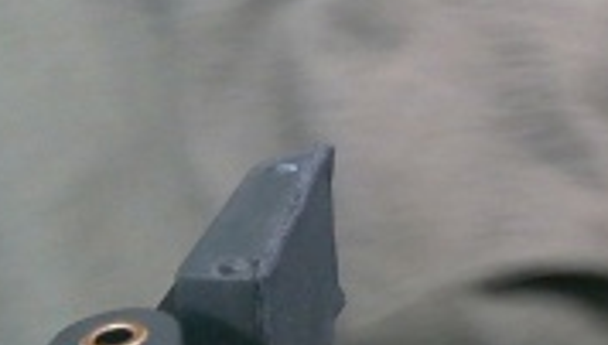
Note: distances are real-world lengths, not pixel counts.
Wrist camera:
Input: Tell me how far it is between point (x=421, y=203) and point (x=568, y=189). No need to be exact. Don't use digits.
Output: three centimetres
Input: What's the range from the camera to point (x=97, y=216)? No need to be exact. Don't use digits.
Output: seventeen centimetres
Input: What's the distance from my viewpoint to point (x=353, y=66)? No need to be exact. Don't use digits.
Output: eighteen centimetres
